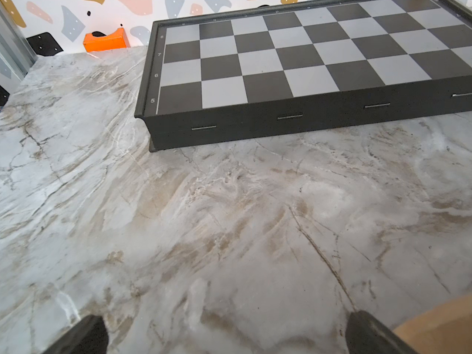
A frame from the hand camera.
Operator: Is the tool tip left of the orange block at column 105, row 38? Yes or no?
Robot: No
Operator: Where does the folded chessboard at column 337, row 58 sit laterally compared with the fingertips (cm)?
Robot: Best guess: 10.6 cm right.
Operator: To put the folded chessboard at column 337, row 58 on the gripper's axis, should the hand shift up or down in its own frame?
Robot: Move up.
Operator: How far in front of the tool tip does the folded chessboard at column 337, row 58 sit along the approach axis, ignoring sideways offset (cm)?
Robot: Something like 20.2 cm.
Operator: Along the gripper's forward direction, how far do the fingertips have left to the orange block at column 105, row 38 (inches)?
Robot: I'd say 13.9 in.
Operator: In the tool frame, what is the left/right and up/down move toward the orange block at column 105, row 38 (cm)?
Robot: It's 17.9 cm left and 10.2 cm up in the gripper's frame.
